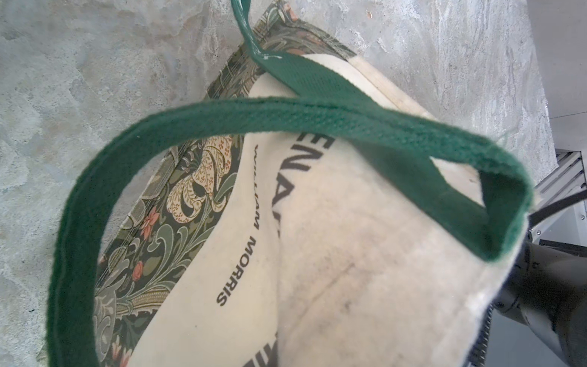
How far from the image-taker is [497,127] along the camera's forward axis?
480 mm

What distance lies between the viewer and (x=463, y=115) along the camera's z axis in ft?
1.46

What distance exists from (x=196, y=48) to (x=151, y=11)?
0.173ft

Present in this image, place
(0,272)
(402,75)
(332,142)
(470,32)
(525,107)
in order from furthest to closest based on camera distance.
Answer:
(525,107) → (470,32) → (402,75) → (0,272) → (332,142)

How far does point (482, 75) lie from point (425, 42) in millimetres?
141

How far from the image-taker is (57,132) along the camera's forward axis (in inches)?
9.92

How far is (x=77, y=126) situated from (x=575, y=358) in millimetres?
404

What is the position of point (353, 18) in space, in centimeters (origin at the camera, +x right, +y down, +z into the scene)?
(8.3, -21.3, 35.9)

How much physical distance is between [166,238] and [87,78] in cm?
19.8

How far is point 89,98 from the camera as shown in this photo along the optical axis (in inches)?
10.25

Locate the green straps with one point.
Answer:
(290,111)

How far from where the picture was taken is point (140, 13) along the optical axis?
0.27 metres

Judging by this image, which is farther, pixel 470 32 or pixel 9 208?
pixel 470 32

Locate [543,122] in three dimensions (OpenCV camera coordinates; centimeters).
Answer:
(52.5, -11.9, 53.4)

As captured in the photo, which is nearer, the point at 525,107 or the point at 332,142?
the point at 332,142

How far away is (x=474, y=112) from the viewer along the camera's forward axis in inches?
17.86

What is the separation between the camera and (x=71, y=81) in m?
0.26

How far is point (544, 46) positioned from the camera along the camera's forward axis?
0.57 metres
